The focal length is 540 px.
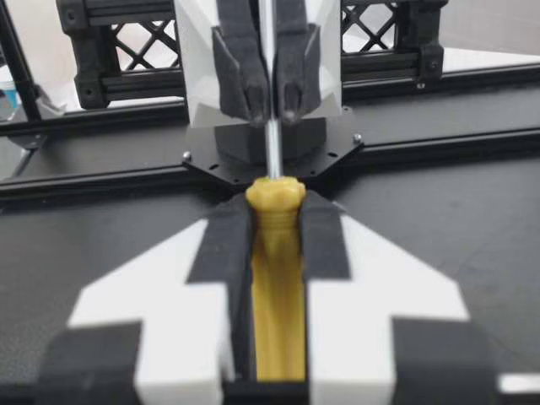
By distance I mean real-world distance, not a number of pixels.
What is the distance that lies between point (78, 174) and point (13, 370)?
26.1cm

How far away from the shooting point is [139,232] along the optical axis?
0.538 m

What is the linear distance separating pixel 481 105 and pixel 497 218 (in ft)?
0.821

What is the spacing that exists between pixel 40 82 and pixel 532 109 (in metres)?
0.651

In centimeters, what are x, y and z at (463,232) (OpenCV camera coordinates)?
(18.1, 2.0, 49.5)

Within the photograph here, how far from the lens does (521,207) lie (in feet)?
1.703

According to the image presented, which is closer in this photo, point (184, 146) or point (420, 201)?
point (420, 201)

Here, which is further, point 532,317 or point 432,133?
point 432,133

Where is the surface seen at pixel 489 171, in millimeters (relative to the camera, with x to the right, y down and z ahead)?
(238, -41, 575)

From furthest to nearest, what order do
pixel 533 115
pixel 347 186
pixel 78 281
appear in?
pixel 533 115, pixel 347 186, pixel 78 281

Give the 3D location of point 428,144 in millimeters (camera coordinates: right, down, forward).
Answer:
(179, -73, 598)

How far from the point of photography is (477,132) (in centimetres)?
60.8

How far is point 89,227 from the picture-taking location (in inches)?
21.74

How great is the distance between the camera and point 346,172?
597 mm

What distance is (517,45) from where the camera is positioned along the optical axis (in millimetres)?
765

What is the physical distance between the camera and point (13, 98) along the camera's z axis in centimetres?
100.8

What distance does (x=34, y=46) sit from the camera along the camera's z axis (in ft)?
2.330

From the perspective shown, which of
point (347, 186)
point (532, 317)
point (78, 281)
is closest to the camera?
point (532, 317)

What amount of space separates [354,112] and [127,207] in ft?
1.073

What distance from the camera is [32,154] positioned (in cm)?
70.1

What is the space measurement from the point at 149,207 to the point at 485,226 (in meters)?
0.337

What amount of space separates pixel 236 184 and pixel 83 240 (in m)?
0.163

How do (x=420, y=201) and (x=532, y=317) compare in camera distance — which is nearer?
(x=532, y=317)
